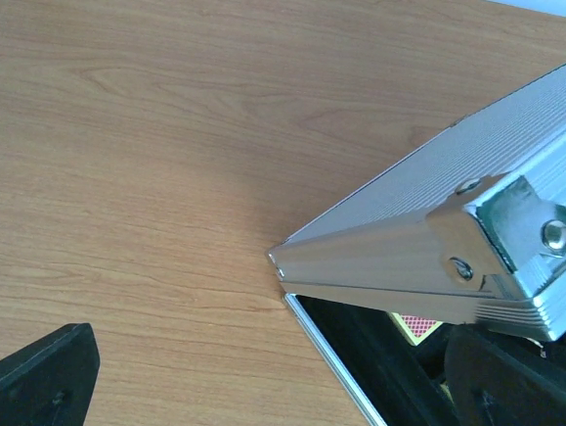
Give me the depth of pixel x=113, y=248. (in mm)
295 millimetres

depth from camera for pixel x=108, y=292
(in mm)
284 millimetres

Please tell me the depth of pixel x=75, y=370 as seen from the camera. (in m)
0.084 metres

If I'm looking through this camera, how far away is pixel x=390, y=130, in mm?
365 millimetres

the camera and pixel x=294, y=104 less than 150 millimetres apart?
no

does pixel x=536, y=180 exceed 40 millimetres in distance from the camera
yes

